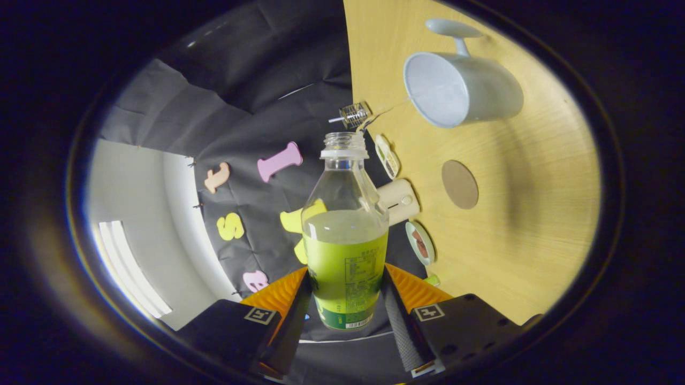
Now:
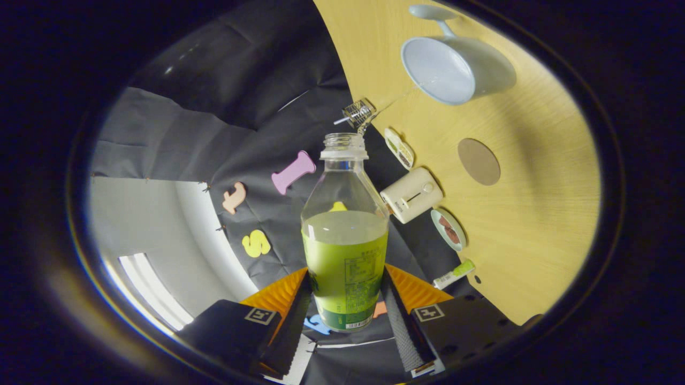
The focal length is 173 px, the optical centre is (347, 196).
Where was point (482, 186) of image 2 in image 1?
[458, 208]
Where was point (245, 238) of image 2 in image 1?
[220, 220]
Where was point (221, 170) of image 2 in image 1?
[210, 147]
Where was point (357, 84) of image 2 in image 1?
[360, 86]
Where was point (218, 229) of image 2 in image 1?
[195, 206]
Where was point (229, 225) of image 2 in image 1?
[207, 204]
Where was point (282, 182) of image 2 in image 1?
[267, 169]
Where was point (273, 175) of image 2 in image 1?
[259, 161]
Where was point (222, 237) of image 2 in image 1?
[198, 215]
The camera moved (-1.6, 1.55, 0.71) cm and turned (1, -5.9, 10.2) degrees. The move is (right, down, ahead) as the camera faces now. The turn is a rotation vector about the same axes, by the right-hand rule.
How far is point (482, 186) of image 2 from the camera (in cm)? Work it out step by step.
Same point in image 1: (458, 208)
Lens distortion: too large to triangulate
Estimated depth ≈ 30.8 cm
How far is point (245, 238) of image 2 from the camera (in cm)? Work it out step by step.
Same point in image 1: (220, 220)
Lens distortion: too large to triangulate
Estimated depth ≈ 99.8 cm
